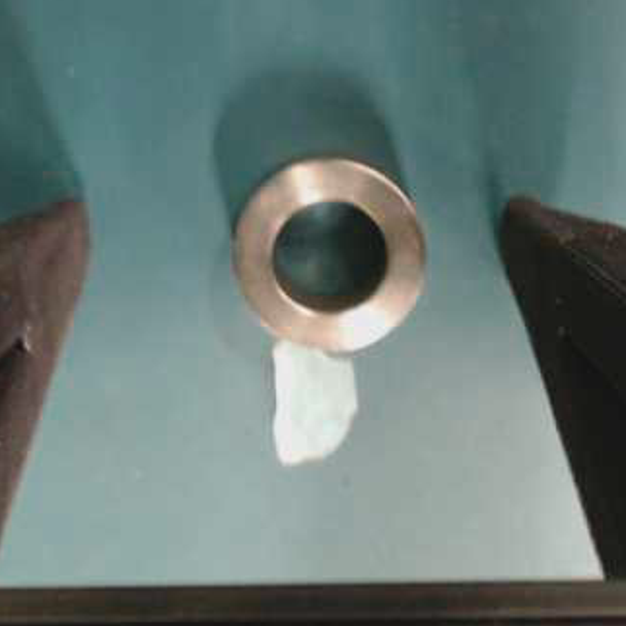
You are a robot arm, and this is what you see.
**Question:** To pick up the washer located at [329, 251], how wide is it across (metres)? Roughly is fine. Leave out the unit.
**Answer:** 0.02

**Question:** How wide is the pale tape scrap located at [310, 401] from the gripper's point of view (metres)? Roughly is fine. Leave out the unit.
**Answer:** 0.01

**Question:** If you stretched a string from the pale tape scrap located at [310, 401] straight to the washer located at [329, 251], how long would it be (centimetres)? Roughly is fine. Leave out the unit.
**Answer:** 2

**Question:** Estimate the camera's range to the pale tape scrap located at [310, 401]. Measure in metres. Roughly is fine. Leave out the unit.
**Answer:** 0.16

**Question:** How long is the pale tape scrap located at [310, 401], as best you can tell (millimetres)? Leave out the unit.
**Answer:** 15

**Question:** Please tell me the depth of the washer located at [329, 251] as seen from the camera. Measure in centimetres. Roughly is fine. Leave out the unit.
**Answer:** 15

